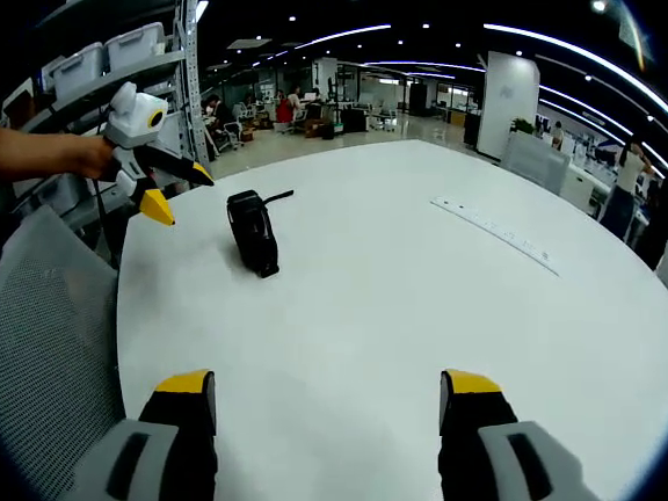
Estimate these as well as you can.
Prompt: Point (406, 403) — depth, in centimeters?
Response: 16.8

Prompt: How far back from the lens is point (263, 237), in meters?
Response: 0.287

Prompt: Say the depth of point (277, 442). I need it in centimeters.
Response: 14.1

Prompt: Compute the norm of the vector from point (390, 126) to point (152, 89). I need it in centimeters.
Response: 479.3

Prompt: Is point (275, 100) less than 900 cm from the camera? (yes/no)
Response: Yes

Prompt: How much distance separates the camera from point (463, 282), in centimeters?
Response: 28.2

